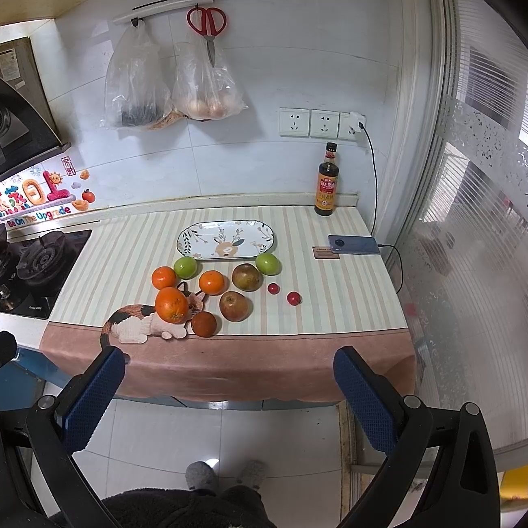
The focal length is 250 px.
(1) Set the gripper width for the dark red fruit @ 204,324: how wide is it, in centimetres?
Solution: approximately 5.5 cm
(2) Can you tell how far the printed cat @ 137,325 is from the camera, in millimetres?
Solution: approximately 580 mm
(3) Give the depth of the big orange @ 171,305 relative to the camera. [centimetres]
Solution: approximately 53.3 cm
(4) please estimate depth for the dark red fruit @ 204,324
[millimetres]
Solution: approximately 520 mm
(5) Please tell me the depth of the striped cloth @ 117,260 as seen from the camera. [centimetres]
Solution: approximately 73.7 cm
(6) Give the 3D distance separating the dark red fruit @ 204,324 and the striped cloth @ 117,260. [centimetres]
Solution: approximately 40.0 cm
